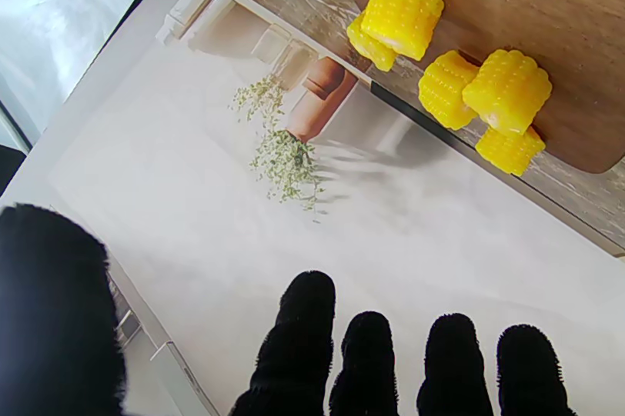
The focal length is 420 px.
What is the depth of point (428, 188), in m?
0.680
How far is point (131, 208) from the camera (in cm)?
92.3
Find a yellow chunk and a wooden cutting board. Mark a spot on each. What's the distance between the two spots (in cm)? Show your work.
Yellow chunk: pixel (402, 11), depth: about 25.1 cm
Wooden cutting board: pixel (604, 21), depth: about 17.3 cm
Difference in the image plane: about 8.6 cm
Depth difference = 25.1 - 17.3 = 7.8 cm
Total distance = sqrt(difference in the image plane^2 + depth difference^2) = sqrt(8.6^2 + 7.8^2) = 11.6 cm
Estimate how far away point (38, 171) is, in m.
1.100
